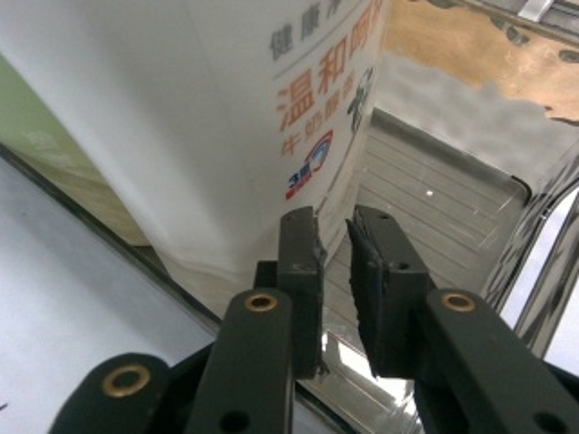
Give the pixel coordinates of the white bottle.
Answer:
(189, 109)

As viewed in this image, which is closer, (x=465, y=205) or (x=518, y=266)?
(x=518, y=266)

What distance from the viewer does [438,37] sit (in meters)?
0.169

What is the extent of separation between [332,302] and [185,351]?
0.065m

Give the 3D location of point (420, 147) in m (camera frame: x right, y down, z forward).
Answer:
(0.070, -0.037, 0.209)

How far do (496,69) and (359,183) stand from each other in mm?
78

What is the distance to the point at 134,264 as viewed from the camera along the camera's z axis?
7.21 inches

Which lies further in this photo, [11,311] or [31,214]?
[31,214]

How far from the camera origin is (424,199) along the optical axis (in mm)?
194

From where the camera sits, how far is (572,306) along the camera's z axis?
0.545ft

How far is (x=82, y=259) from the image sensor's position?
18.8cm

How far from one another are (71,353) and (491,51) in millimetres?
217

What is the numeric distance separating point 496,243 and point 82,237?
198mm

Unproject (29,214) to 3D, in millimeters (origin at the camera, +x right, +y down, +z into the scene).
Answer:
(-131, -1, 201)

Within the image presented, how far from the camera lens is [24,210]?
20.2 centimetres

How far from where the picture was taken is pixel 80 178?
12.9 centimetres

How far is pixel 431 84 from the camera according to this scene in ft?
0.620

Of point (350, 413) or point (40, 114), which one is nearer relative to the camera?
point (40, 114)
